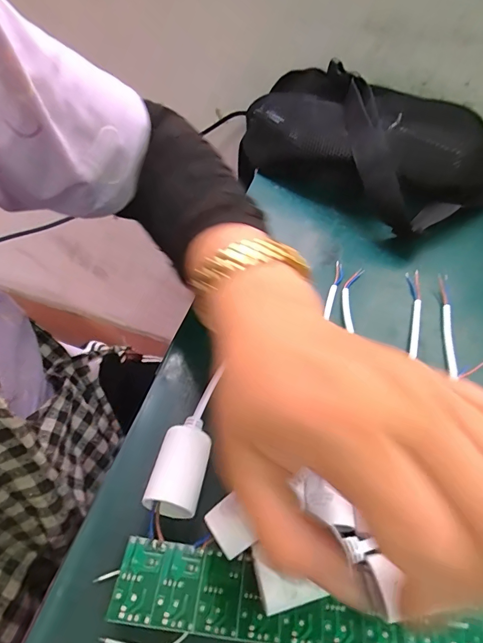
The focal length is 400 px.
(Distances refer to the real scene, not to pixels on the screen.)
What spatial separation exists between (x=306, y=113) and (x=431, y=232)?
0.177 meters

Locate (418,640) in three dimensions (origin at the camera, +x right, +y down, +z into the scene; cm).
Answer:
(8.4, 15.1, 19.0)

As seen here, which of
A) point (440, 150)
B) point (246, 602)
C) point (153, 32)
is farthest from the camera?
point (153, 32)

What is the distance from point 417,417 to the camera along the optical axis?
115 mm

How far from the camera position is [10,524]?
261 millimetres

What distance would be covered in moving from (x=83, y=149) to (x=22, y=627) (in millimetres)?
317

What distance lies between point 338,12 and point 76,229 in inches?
26.22

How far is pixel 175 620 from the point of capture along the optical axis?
0.191 m

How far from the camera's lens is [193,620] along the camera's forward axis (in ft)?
0.628

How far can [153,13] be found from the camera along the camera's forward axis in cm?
50.4

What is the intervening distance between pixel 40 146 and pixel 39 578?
0.293 metres

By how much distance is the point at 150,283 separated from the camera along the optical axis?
3.033 ft

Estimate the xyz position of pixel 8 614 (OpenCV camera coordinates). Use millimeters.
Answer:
(-154, 193, 274)

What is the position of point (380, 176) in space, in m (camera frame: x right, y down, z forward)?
(0.127, -0.134, 0.353)

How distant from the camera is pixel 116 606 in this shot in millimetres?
192

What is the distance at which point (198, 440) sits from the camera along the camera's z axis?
0.231 meters

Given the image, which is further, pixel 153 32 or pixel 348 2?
pixel 153 32

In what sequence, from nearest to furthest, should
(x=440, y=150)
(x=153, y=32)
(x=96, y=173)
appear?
(x=96, y=173) → (x=440, y=150) → (x=153, y=32)

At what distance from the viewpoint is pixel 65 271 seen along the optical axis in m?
0.991

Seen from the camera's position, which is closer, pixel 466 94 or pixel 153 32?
pixel 466 94

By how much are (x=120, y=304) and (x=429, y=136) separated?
32.70 inches

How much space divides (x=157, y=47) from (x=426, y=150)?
0.401m
